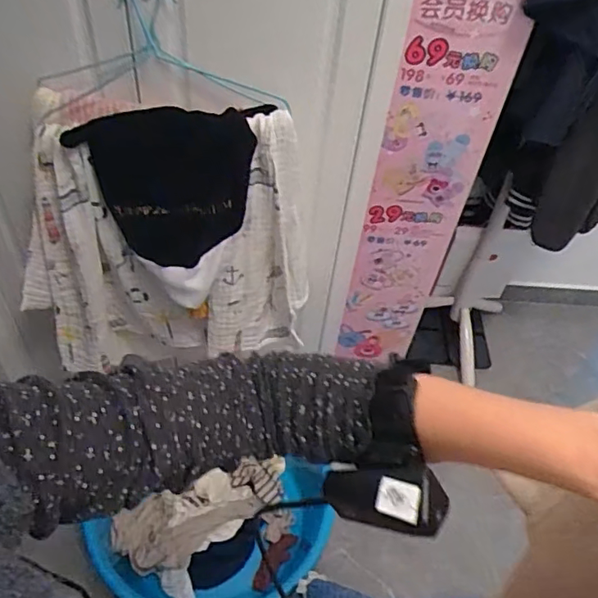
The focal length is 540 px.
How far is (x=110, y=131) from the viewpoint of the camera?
869mm

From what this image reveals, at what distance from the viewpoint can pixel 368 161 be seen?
1.165 m

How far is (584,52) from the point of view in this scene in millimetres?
962

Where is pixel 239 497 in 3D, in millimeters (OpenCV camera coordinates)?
(-154, 515, 1396)

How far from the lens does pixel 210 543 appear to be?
50.54 inches

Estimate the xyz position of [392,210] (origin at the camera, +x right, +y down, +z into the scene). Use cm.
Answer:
(22.4, -21.3, 128.8)

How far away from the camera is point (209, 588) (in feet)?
4.190

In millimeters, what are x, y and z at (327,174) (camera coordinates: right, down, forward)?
(64, -283, 1225)

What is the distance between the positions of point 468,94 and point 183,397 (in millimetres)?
992

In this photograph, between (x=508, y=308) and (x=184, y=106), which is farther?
(x=508, y=308)

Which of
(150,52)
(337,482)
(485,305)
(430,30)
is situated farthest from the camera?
(485,305)

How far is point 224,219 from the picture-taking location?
0.935 metres

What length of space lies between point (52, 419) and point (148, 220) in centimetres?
70.8

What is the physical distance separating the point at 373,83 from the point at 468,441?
855mm

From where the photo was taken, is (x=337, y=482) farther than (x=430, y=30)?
No

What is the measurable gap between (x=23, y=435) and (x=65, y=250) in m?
0.820

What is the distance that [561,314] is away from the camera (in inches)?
79.64

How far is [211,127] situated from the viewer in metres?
0.875

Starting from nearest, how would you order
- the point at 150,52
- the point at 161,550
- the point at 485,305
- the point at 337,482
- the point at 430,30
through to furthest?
the point at 337,482 → the point at 150,52 → the point at 430,30 → the point at 161,550 → the point at 485,305

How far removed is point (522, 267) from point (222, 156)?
1.184 metres

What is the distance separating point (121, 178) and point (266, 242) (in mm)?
279

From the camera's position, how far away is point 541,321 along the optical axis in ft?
6.728

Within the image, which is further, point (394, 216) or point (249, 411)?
point (394, 216)
